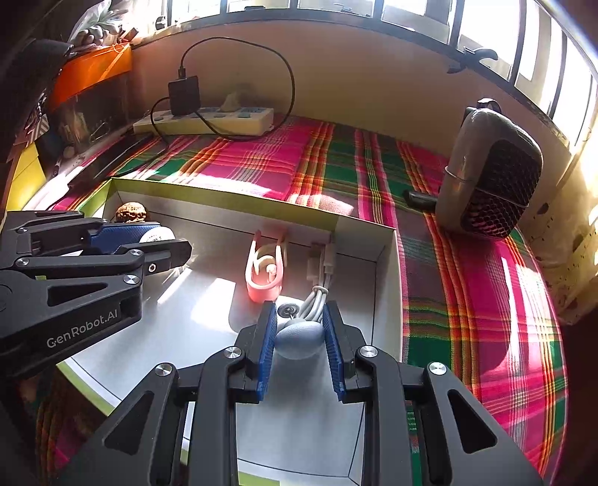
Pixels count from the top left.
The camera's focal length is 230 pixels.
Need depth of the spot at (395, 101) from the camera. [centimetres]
31.1

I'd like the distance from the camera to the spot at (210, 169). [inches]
9.0

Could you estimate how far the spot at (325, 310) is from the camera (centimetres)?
11.4

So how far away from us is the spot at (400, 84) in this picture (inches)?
11.2

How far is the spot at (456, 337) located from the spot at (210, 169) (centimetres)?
27.6

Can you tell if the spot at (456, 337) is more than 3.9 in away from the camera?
yes

